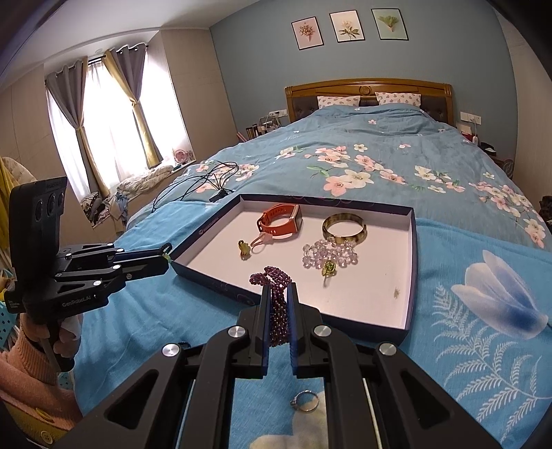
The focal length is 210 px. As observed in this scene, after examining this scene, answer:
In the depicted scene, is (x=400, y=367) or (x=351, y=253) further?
(x=351, y=253)

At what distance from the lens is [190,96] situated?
2.001 meters

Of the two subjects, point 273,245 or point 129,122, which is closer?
point 273,245

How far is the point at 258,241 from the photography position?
1.005 feet

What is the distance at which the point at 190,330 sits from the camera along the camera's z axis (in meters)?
0.206

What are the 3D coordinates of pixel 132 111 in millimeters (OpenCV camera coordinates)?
(-1698, -1511, 1722)

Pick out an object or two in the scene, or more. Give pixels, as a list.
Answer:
- purple bead bracelet (274, 303)
- silver ring (305, 400)

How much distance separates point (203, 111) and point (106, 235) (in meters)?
1.862

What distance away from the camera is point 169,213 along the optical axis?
476mm

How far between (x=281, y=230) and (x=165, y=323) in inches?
7.78

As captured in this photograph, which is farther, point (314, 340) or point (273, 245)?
point (273, 245)

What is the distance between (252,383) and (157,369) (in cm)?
12.6

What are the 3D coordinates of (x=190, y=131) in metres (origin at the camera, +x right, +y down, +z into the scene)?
(-1.042, -1.301, 2.181)

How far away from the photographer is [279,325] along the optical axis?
0.113 metres

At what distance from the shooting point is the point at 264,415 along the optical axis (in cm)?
12.4

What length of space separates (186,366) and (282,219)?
0.292 meters

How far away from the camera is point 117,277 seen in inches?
5.26

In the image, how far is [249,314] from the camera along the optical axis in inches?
3.68
